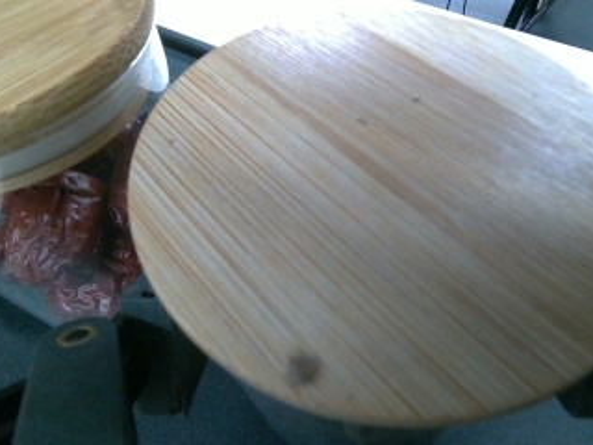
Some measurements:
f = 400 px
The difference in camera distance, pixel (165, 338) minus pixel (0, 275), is -0.020 m.
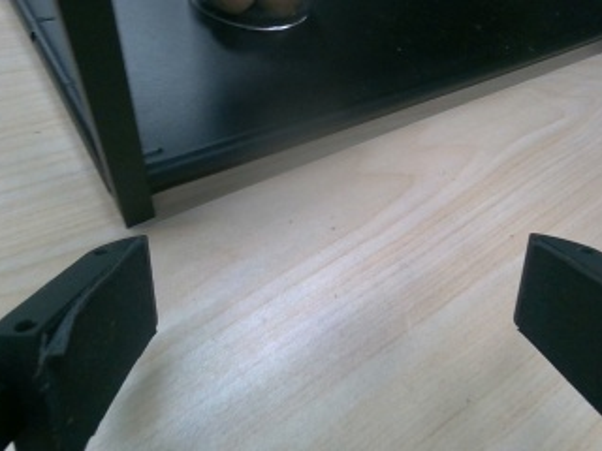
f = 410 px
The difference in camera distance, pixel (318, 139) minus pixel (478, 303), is 0.035 m.
